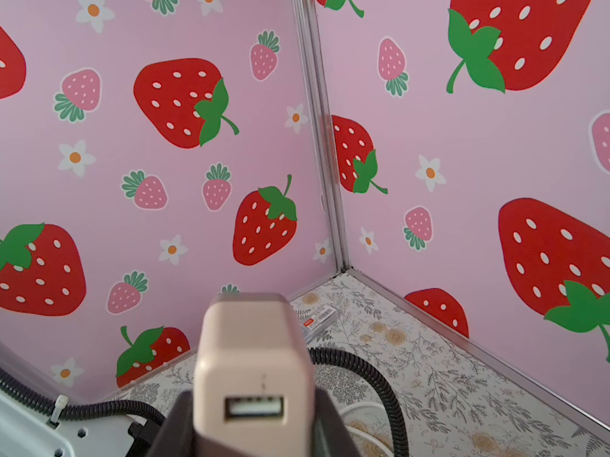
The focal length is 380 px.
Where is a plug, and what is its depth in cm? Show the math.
Pixel: (255, 367)
Opposite edges: (193, 419), (313, 420)
Size in the image = √((313 − 193)² + (420 − 419)²) = 120 px
Physical size ≈ 2.5 cm
Depth = focal length × physical size / size in the image = 380 × 2.5 / 120 = 7.9 cm
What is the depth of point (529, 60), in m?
0.485
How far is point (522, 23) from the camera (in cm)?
47.9
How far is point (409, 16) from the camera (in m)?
0.622
